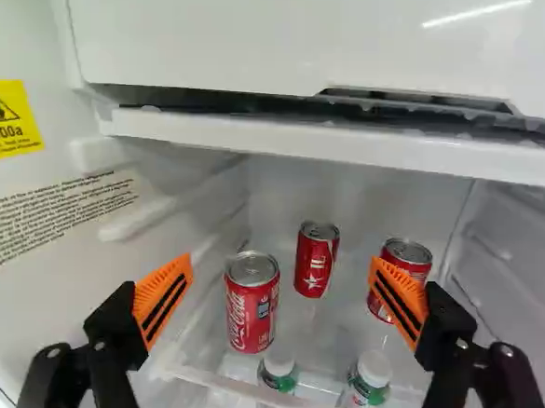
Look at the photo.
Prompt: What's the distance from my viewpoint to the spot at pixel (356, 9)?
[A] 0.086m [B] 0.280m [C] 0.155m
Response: [A] 0.086m

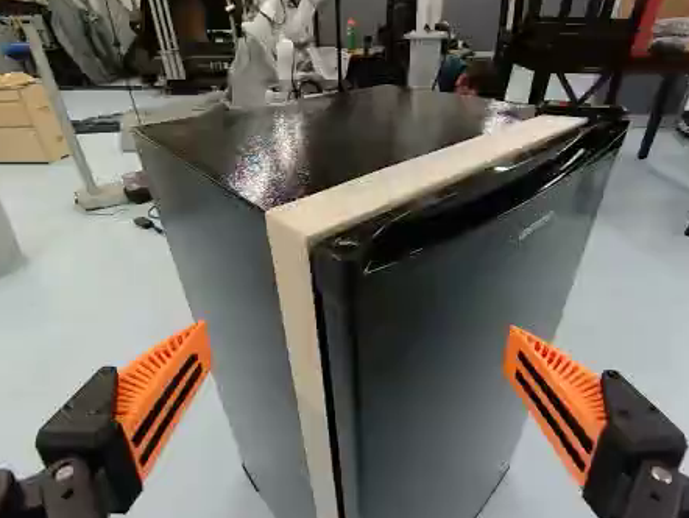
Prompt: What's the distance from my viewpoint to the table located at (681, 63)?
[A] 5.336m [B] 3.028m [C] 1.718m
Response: [C] 1.718m

